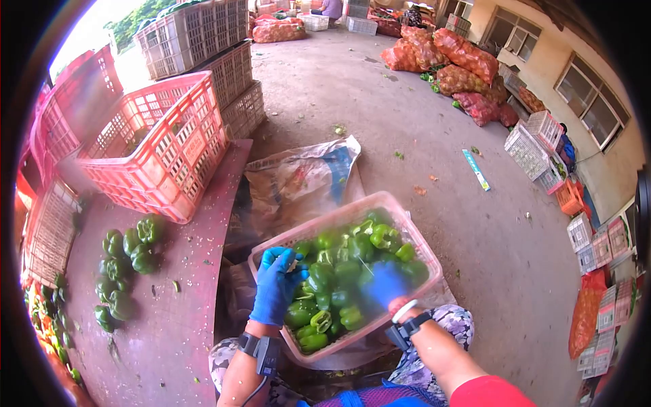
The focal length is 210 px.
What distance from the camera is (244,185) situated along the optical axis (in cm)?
89.1

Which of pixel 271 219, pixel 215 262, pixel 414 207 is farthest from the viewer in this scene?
pixel 414 207

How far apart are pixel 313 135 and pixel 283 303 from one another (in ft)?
3.44

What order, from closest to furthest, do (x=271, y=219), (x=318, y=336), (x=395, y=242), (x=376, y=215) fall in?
(x=318, y=336) → (x=395, y=242) → (x=376, y=215) → (x=271, y=219)

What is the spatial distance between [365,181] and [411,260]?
1.728 feet

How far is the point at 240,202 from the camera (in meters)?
0.88

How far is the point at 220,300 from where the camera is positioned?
661 millimetres

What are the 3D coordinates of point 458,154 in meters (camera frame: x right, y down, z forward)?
(0.948, -0.471, 1.307)

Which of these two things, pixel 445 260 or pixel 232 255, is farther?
pixel 445 260

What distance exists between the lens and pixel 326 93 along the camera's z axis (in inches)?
56.21

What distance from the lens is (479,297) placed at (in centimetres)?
83.1

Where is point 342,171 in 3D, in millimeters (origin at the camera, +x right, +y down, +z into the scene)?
(52, -238, 1058)

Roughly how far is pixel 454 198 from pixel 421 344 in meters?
1.01

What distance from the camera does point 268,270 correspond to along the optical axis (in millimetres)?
358

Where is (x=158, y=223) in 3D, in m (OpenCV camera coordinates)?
(-0.506, 0.017, 0.451)

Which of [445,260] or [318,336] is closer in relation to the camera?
[318,336]

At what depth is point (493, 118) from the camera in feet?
5.66

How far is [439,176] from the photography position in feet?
3.83

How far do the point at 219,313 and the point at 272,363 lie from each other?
1.801ft

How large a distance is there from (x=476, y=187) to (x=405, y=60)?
68.01 inches

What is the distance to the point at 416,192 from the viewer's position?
107.9 centimetres

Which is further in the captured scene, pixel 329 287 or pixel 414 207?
pixel 414 207

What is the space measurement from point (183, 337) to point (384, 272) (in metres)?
0.55
